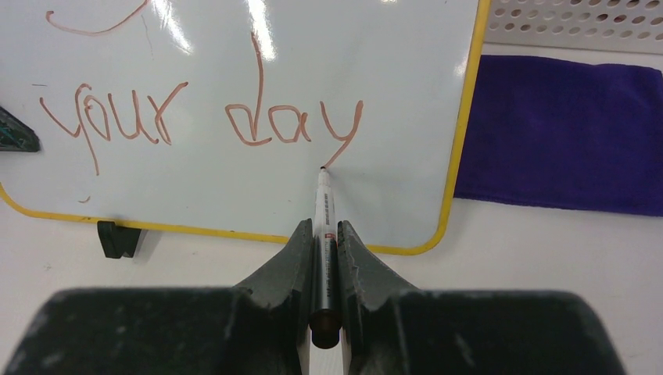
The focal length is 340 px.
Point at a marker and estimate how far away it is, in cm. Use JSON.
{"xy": [325, 302], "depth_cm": 9.6}
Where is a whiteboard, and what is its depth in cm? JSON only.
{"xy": [191, 101], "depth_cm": 21.6}
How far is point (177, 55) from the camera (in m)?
0.20
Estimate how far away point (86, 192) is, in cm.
26.1
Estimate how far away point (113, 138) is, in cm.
23.6
